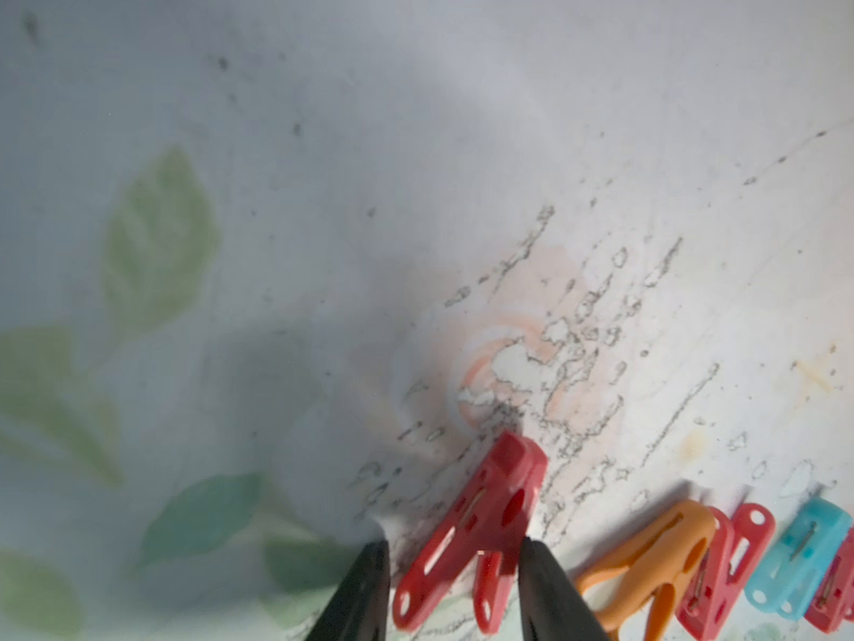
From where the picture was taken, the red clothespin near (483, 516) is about 8.9 centimeters away.
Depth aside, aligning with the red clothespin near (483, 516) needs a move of 0.7 centimeters right and 1.1 centimeters up.
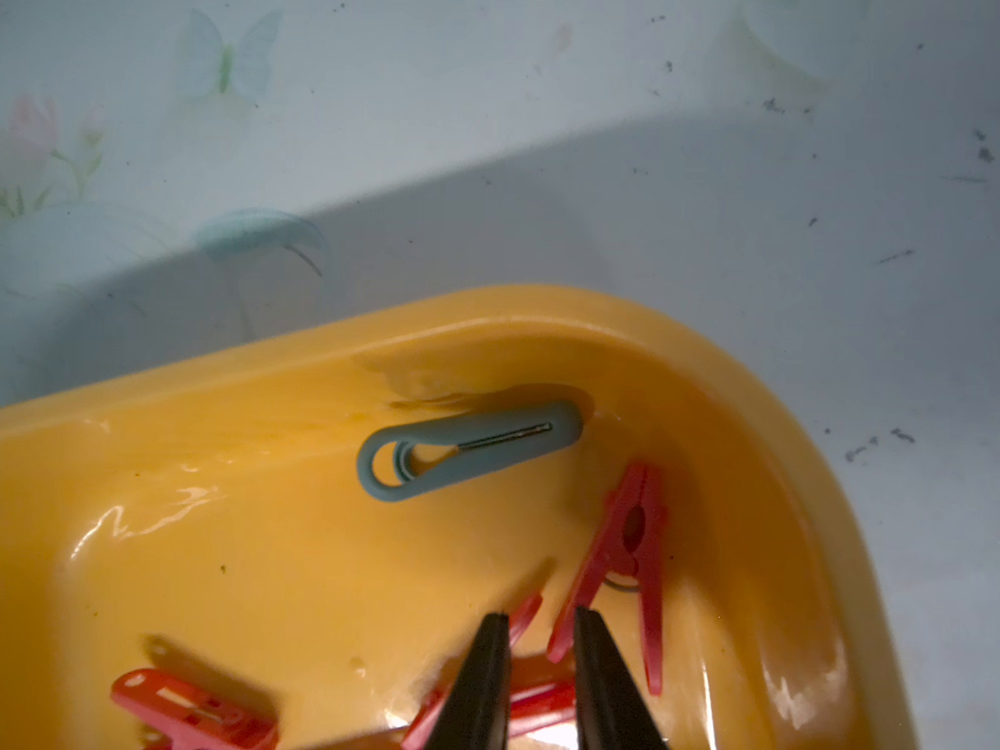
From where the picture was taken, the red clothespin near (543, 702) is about 12.4 centimeters away.
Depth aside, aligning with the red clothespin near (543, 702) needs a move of 0.3 centimeters right and 4.5 centimeters down.
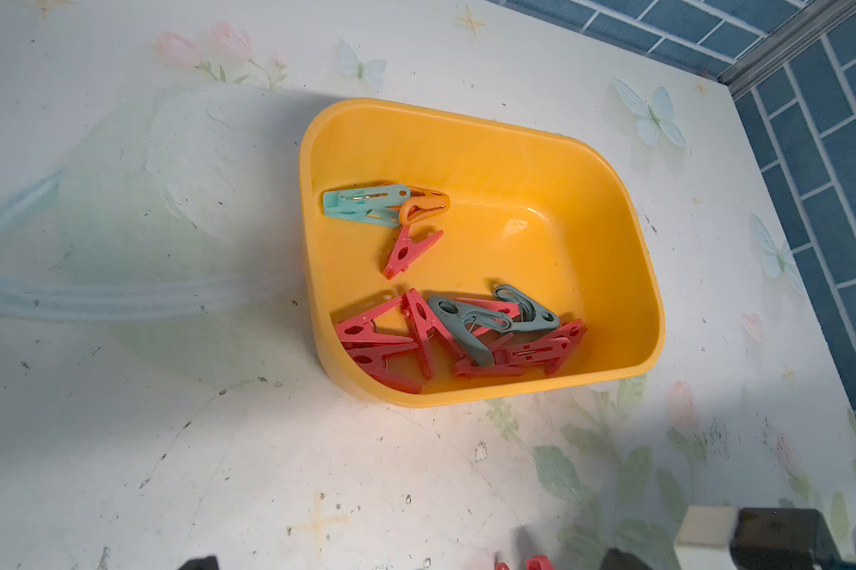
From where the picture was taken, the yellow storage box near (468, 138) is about 27.6 centimeters away.
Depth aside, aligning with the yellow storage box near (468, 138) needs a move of 4.1 centimeters right and 7.2 centimeters up.
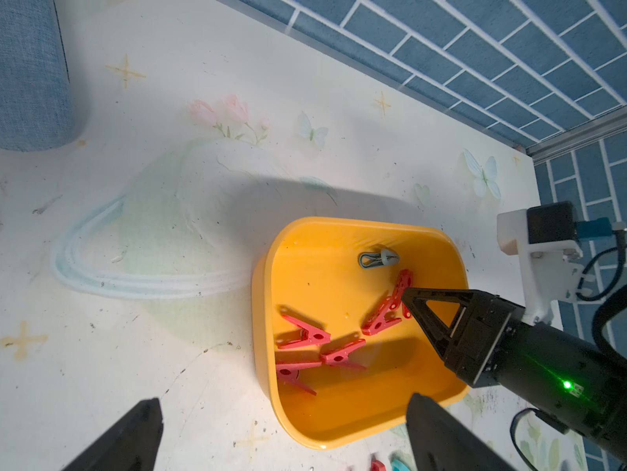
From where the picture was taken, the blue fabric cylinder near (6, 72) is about 16.8 centimeters away.
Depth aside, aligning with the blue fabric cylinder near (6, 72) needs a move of 17.7 centimeters left and 10.7 centimeters up.
